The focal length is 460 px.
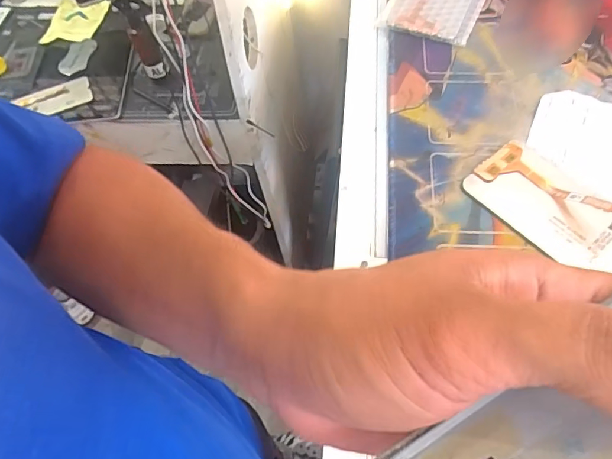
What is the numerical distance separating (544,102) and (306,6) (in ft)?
2.785

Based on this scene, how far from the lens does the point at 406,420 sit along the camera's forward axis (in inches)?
4.78

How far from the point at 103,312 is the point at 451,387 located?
0.200 metres

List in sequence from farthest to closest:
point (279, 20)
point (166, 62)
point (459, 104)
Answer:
1. point (279, 20)
2. point (166, 62)
3. point (459, 104)

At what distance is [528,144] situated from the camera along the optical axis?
0.355 m

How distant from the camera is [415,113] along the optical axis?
38.7 cm

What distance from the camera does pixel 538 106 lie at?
37.3 centimetres

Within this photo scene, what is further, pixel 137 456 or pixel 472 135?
pixel 472 135

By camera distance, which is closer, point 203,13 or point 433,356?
point 433,356

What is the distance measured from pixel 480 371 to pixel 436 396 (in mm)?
14

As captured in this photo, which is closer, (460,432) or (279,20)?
(460,432)

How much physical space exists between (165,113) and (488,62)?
0.579 m

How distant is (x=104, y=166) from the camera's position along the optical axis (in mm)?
292

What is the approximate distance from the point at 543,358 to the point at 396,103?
32.3 centimetres

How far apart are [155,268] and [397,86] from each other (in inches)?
10.87

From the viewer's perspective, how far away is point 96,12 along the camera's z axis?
1004 millimetres

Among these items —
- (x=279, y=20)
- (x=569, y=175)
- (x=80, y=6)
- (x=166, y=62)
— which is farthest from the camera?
(x=279, y=20)

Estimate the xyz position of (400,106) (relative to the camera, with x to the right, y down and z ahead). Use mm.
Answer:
(83, -108, 390)

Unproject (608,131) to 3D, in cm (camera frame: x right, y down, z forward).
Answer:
(24.7, -8.1, 35.0)

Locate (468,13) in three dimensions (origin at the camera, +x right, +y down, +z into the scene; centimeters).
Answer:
(16.1, -21.4, 43.3)

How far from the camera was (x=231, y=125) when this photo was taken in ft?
2.630

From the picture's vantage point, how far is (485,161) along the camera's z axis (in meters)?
0.348

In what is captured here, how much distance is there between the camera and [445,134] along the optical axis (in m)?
0.369
